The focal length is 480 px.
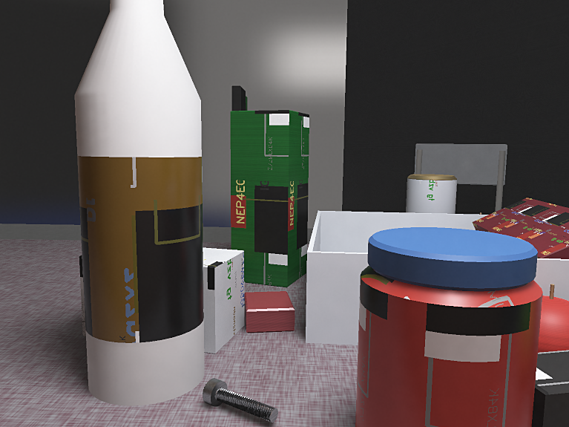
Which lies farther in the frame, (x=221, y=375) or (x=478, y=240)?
(x=221, y=375)

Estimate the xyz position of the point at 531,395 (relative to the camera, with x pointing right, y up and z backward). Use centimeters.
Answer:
(11.0, -8.1, -21.2)

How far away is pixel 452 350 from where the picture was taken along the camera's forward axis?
0.643ft

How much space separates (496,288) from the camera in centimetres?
19.6

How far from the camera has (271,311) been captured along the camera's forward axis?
40.5 centimetres

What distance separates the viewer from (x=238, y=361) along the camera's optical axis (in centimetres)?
35.3

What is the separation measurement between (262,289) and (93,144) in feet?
0.99

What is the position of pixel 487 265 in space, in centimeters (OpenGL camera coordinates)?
(8.2, -2.1, -19.3)

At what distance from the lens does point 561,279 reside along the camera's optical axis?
0.36 metres

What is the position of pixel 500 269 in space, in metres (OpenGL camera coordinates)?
(0.088, -0.023, -0.195)

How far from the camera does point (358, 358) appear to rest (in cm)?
24.0

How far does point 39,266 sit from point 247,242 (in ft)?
0.94

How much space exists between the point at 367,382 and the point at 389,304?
0.04m

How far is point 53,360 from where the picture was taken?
352 millimetres

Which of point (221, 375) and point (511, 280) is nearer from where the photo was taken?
point (511, 280)

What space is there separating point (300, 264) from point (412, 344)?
376 millimetres

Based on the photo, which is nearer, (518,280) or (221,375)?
(518,280)

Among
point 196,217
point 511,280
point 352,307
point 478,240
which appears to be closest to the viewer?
point 511,280

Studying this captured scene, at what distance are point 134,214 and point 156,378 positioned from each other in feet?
0.33

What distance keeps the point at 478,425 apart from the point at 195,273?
182 millimetres

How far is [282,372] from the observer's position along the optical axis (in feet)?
1.10

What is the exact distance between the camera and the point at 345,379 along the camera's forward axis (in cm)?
32.6

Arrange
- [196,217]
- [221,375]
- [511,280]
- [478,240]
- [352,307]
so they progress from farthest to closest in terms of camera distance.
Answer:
[352,307]
[221,375]
[196,217]
[478,240]
[511,280]
